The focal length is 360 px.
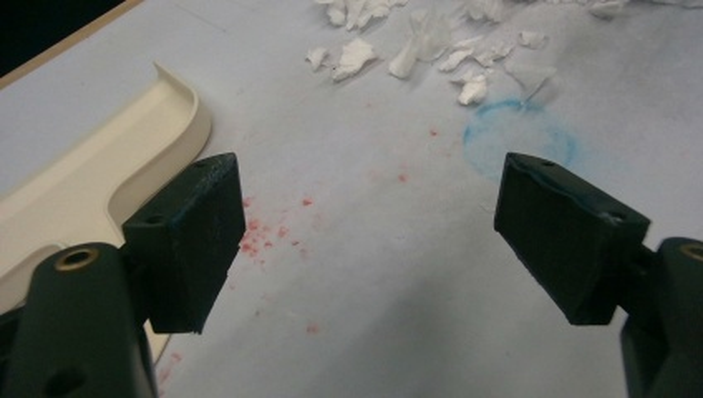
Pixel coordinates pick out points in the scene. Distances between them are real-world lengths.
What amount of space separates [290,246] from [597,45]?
179mm

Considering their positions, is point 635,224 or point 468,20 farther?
point 468,20

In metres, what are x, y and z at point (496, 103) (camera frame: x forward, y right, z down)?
(0.174, 0.070, -0.046)

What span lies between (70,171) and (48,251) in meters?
0.08

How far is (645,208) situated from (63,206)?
0.950 ft

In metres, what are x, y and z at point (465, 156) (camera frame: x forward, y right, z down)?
(0.161, 0.051, -0.019)

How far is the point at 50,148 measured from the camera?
0.25 metres

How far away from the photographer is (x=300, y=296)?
0.14 m

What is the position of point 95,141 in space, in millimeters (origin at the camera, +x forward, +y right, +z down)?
(240, -172, -39)

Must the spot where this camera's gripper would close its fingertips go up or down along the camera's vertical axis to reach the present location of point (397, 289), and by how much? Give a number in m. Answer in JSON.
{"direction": "down", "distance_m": 0.039}

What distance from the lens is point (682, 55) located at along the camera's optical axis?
6.37 inches

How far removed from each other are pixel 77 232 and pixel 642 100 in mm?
287

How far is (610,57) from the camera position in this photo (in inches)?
6.75

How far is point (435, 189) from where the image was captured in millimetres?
156

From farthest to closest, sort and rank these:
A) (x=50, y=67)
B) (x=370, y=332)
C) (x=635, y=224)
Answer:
(x=50, y=67) > (x=370, y=332) > (x=635, y=224)

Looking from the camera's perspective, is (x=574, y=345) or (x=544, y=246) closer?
(x=544, y=246)

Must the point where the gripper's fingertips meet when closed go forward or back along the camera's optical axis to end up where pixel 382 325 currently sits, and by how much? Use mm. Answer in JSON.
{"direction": "forward", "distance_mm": 23}

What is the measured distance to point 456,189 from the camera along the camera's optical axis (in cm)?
15.3

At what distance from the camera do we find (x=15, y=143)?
0.27 m

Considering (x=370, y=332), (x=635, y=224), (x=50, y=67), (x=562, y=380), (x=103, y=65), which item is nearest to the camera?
(x=635, y=224)

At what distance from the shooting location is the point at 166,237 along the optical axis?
0.07m

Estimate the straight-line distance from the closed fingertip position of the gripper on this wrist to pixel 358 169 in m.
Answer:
0.07

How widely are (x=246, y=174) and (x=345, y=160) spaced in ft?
0.18

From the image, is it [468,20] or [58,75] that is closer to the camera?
[468,20]

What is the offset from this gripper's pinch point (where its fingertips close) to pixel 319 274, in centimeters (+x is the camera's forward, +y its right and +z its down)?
(4.0, -1.8, 3.5)

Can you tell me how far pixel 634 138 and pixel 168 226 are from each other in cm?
17.2

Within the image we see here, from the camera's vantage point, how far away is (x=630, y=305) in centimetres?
7.0
